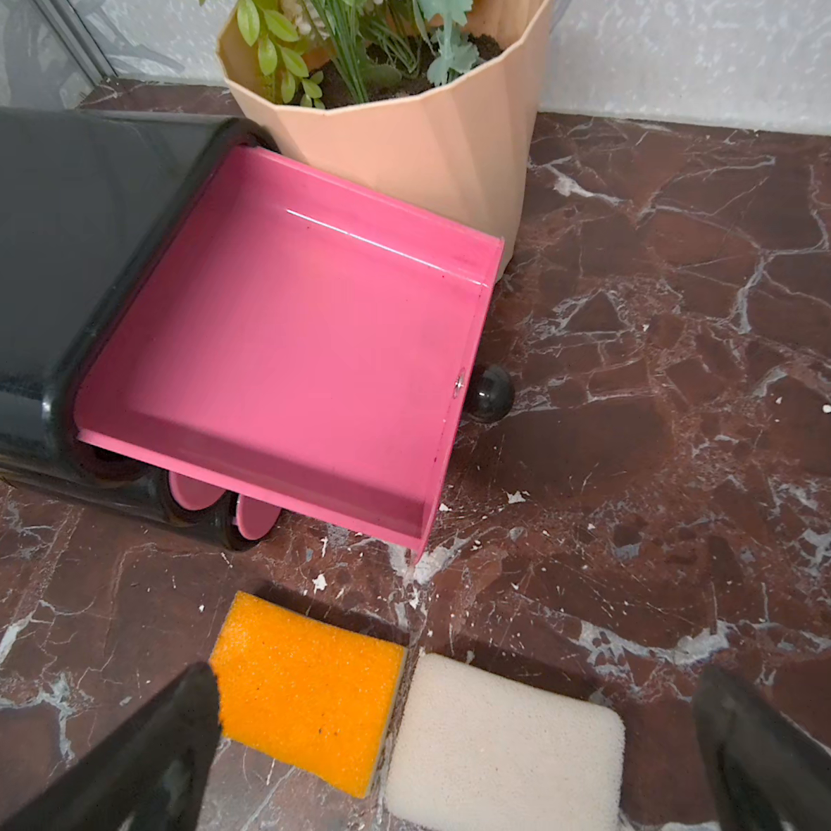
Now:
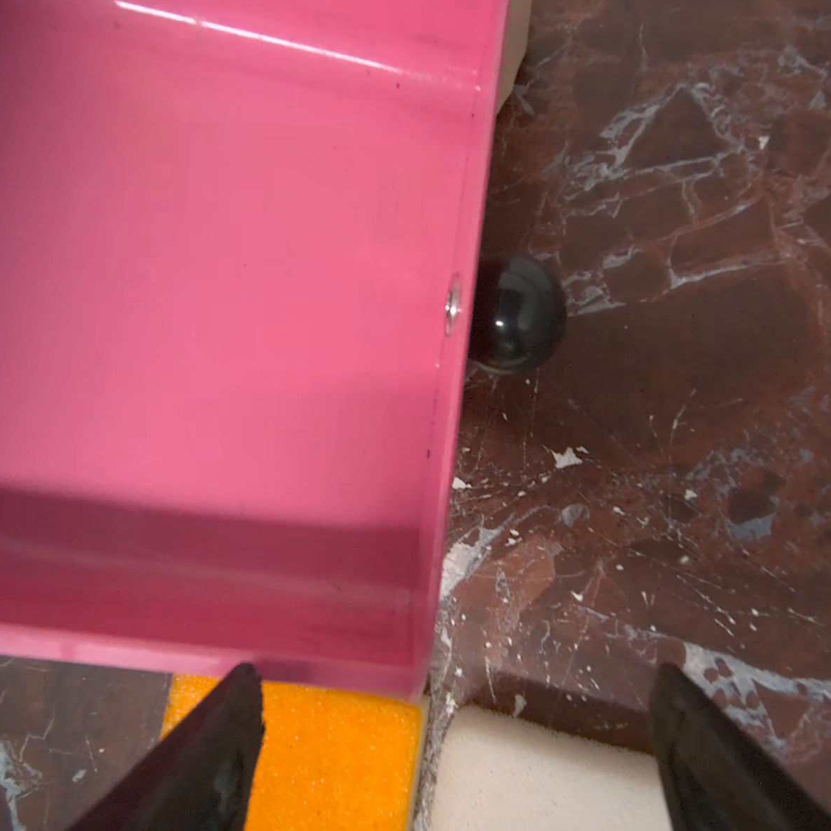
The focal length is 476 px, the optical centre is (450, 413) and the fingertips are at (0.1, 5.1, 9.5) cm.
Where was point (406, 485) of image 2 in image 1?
[421, 475]
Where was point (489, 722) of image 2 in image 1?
[448, 664]
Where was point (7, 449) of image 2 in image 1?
[215, 419]
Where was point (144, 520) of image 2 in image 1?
[281, 466]
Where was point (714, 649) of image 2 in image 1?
[599, 626]
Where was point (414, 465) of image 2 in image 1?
[427, 465]
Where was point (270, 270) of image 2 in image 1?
[364, 351]
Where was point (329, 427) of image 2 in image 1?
[385, 433]
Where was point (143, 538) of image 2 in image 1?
[279, 475]
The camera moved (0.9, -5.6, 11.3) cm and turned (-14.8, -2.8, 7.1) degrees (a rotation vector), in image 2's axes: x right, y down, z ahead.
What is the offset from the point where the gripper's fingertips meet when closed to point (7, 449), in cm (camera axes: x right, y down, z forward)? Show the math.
Match in image 1: (215, 419)
Lens distortion: small
With the camera's turn undone = (215, 419) rotated by (14.8, 2.8, -7.1) degrees = (233, 323)
Shift in x = 233 - 7 = 226 px
Pixels from centre = 233 - 450 = -217 px
Depth = (focal length * move right - pixels from centre * move ahead) / shift = (476 * 0.9 - (-217) * 11.3) / 226 = (428.4 - (-2452.1)) / 226 = 2880.5 / 226 = 12.7 cm
Right of the camera = (x - centre x) * depth / focal length = (7 - 450) * 12.7 / 476 = -11.8 cm
Down from the camera = (y - centre y) * depth / focal length = (449 - 413) * 12.7 / 476 = 1.0 cm
From the fingertips = (right, down, depth) - fingertips = (-11.8, 1.0, 12.7) - (0.1, 5.1, 9.5) = (-11.9, -4.1, 3.2) cm
Would closing now pinch that exact spot? no
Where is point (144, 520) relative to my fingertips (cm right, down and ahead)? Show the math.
Match in image 1: (281, 466)
Lens distortion: small
With the camera's turn undone = (281, 466) rotated by (14.8, 2.8, -7.1) degrees = (307, 362)
Shift in x = 307 - 144 = 163 px
Pixels from centre = 307 - 450 = -143 px
Depth = (focal length * move right - pixels from centre * move ahead) / shift = (476 * 0.9 - (-143) * 11.3) / 163 = (428.4 - (-1615.9)) / 163 = 2044.3 / 163 = 12.5 cm
Right of the camera ≈ -8.0 cm
Down from the camera ≈ 2.6 cm
From the fingertips = (right, down, depth) - fingertips = (-8.0, 2.6, 12.5) - (0.1, 5.1, 9.5) = (-8.1, -2.5, 3.0) cm
Would closing now pinch that exact spot? no
